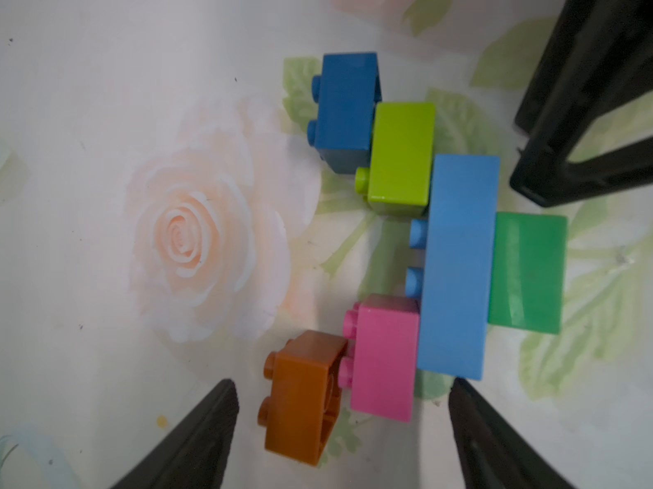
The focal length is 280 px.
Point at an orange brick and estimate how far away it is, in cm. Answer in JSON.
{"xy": [301, 397], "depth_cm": 9.7}
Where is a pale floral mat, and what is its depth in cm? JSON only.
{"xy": [87, 213], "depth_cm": 16.2}
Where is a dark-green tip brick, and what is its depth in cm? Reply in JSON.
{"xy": [525, 273], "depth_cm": 8.5}
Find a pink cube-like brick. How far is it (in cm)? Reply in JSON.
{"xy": [382, 355], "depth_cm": 9.2}
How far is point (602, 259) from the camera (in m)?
0.106
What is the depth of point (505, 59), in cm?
11.6
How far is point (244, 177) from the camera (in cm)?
14.0
